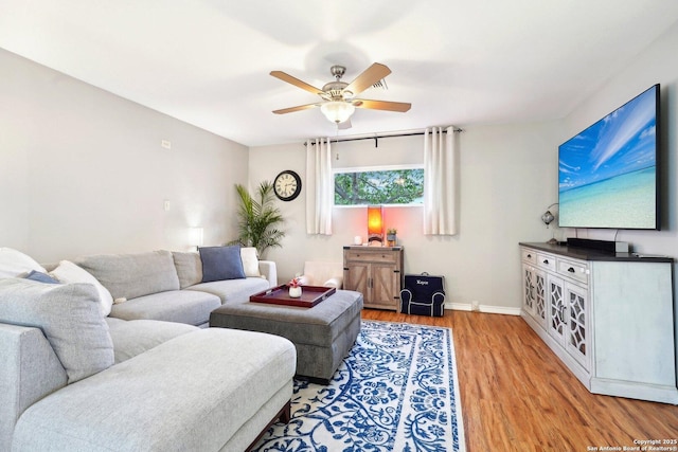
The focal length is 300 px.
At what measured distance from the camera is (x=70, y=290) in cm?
125

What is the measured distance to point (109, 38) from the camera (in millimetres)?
2168

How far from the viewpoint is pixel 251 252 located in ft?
13.3

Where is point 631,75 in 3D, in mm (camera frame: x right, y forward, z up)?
(2396, 2469, 1230)

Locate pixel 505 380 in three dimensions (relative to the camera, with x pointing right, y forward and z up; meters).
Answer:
(1.26, 2.29, -1.17)

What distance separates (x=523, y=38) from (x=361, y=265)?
2.98 m

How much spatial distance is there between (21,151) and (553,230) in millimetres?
5521

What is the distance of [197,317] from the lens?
2.72 m

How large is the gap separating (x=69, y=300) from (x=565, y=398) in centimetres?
289

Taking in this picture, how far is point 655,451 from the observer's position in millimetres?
1589

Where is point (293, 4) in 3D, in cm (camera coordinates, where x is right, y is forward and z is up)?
(-27, 183, 135)

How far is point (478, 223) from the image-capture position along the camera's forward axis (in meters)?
4.12

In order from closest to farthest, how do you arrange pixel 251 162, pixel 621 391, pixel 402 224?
pixel 621 391 → pixel 402 224 → pixel 251 162

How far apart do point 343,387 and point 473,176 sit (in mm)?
3257

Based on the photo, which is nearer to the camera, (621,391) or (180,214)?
(621,391)

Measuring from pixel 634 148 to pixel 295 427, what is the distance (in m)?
3.03

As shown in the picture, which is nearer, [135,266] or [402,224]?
[135,266]

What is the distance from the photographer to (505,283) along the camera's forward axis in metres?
4.01

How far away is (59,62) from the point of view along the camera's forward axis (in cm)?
251

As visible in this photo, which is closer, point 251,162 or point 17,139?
point 17,139

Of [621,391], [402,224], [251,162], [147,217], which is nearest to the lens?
[621,391]

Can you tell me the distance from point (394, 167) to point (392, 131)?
0.52 meters

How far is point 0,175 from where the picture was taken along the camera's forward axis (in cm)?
231
